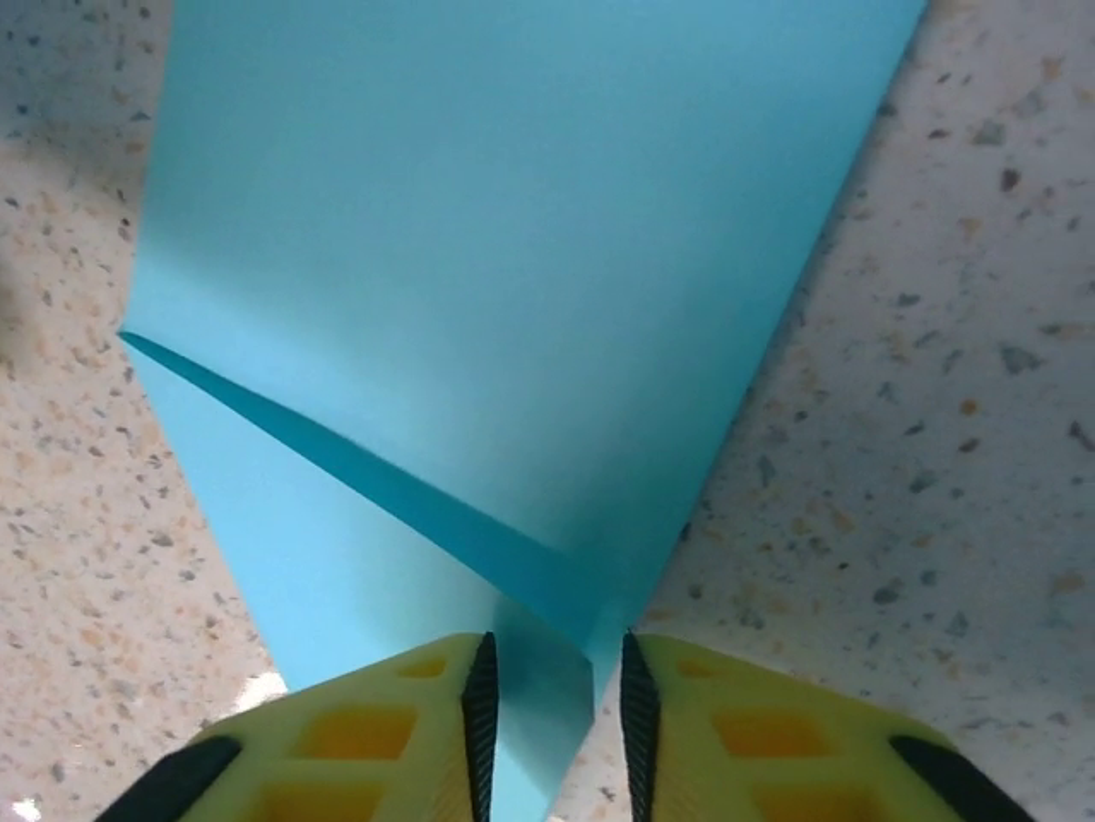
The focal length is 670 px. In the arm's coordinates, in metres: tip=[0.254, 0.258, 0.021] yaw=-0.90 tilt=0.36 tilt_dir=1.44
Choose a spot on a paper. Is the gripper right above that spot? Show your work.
Paper: at (473, 256)
Spot straight below the gripper: (576, 630)
Gap right in the image ~ -0.015 m
Gap up in the image ~ 0.057 m
Image right, in the arm's axes = (cos(yaw), sin(yaw)) = (cos(-0.90), sin(-0.90)) = (0.622, -0.783)
Image up, in the arm's axes = (-sin(yaw), cos(yaw)) = (0.783, 0.622)
Move = gap right * image right + gap up * image up = -0.015 * (0.622, -0.783) + 0.057 * (0.783, 0.622) = (0.035, 0.047) m
Goal = tip + move = (0.254, 0.258) + (0.035, 0.047) = (0.289, 0.305) m
Length of the move = sqrt(0.035**2 + 0.047**2) = 0.059 m
Lined up (within 0.02 m)? 0.059 >= 0.02, so no
